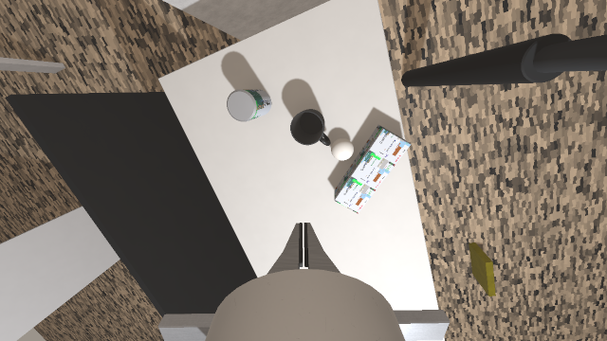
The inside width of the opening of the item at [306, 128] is 70 millimetres.
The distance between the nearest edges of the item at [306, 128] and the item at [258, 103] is 75 millimetres.
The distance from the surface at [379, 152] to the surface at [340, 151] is 91 millimetres.
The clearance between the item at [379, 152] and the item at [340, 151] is 20 millimetres.
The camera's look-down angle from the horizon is 68°.
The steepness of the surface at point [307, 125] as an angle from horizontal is 1°.
